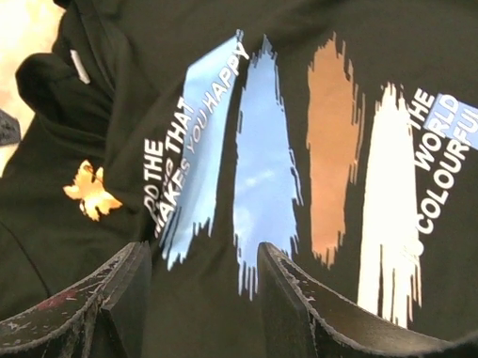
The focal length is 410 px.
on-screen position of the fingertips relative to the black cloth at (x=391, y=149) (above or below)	below
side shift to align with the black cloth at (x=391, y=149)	right: 13.6 cm
